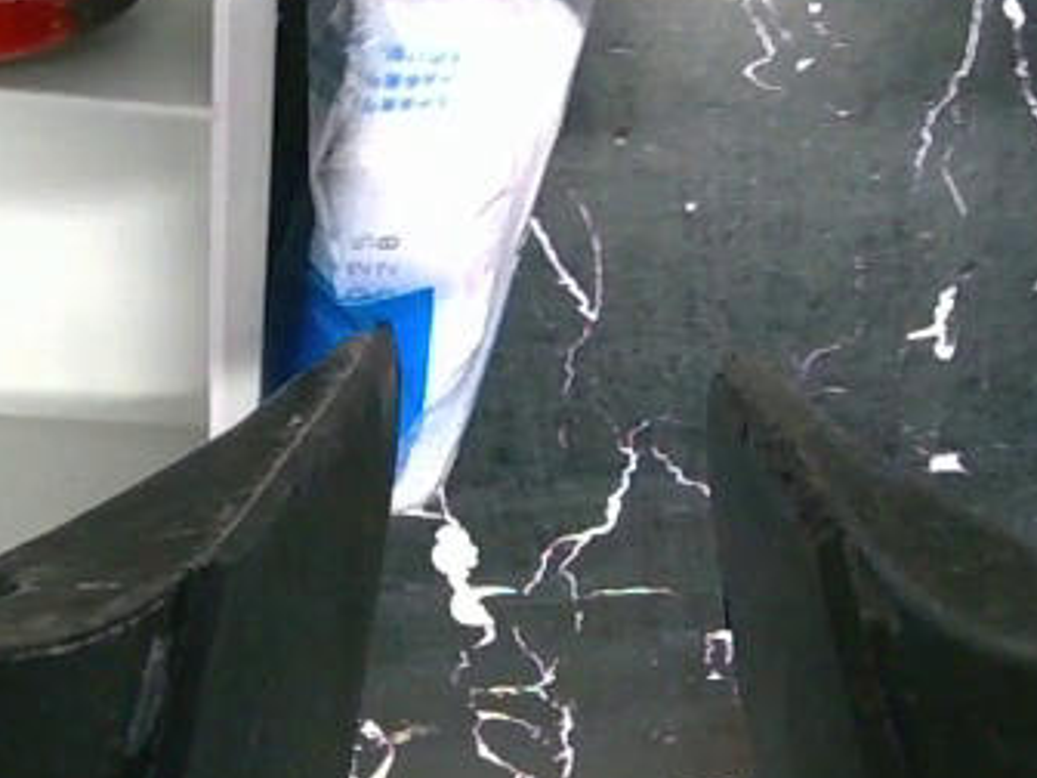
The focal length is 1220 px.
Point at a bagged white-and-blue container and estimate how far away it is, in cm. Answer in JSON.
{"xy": [449, 13], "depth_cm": 15.1}
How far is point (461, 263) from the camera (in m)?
0.166
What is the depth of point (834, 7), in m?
0.182
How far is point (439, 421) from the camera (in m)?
0.177
